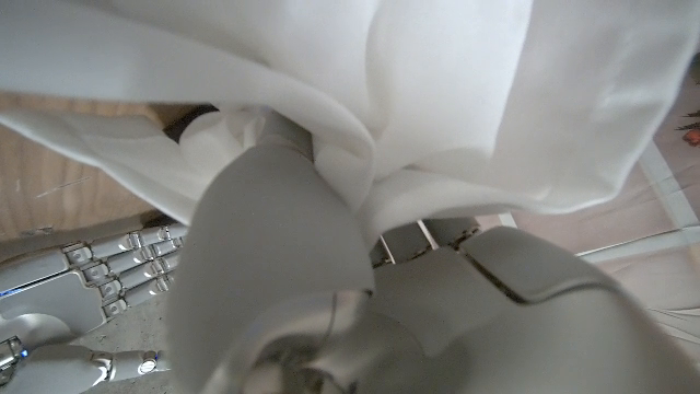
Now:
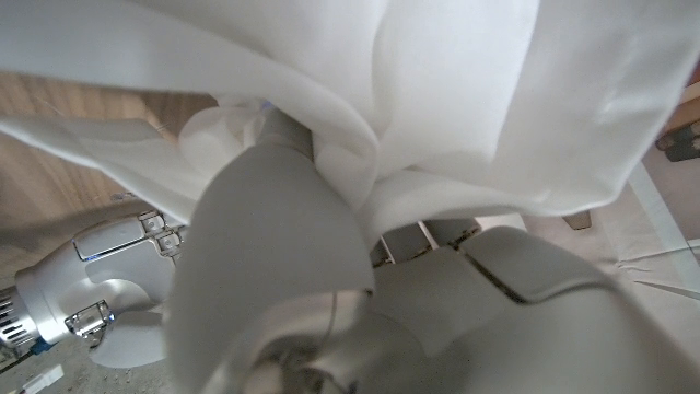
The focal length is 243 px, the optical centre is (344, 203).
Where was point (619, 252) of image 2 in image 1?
hidden
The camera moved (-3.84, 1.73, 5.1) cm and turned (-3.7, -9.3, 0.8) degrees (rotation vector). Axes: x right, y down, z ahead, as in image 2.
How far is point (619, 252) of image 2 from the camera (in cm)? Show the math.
In image 1: hidden, so can't triangulate
Depth ≈ 33.2 cm
